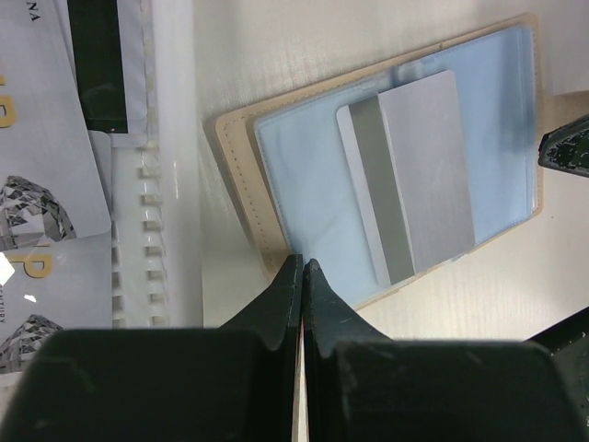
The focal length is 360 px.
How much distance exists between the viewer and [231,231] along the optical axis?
14.2 cm

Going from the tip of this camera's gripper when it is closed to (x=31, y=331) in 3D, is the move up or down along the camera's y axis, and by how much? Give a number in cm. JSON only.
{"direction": "down", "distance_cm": 1.9}

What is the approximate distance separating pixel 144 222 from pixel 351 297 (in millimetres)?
96

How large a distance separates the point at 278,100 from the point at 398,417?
0.404ft

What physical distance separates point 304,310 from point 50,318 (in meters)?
0.10

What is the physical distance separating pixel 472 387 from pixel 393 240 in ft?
0.46

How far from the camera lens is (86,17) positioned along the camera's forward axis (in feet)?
0.35

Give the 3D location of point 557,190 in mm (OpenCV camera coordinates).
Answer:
(150, -18, 207)

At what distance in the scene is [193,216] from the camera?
136 mm

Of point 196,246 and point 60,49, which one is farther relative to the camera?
point 196,246

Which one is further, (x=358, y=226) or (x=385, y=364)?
(x=358, y=226)

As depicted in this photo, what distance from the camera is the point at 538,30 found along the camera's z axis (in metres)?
0.17

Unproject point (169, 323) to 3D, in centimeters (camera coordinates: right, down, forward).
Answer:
(-5.2, 4.1, 14.3)

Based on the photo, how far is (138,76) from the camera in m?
0.12

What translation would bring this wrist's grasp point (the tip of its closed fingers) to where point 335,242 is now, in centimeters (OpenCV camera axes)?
(1.5, -1.0, 0.8)

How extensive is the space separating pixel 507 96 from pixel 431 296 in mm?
107

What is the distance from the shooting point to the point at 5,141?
108 mm

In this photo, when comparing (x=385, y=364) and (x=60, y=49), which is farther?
(x=60, y=49)

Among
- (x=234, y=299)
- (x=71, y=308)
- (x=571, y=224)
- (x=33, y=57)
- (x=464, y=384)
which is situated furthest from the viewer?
(x=571, y=224)

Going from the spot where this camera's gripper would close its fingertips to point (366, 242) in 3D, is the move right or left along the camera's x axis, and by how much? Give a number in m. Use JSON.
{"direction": "right", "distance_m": 0.030}

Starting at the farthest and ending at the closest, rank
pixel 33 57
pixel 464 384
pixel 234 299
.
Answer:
pixel 234 299, pixel 33 57, pixel 464 384

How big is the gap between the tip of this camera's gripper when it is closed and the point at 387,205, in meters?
0.05

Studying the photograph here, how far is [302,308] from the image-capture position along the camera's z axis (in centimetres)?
9.5

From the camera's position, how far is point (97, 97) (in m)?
0.12

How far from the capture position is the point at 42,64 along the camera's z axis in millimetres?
107

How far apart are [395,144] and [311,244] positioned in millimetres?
55

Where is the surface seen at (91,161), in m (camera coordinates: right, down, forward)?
(-0.069, -0.020, 0.118)
